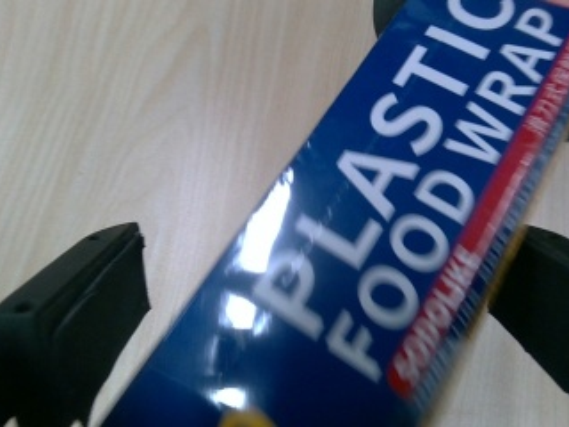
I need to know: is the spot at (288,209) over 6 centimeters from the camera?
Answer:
yes
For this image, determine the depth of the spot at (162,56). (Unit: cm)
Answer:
22.8 centimeters
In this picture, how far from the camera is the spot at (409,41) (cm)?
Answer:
8.8 centimeters
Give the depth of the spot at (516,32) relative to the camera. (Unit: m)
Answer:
0.086 meters
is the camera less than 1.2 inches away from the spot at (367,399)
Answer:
no
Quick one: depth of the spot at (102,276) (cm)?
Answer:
7.6 centimeters
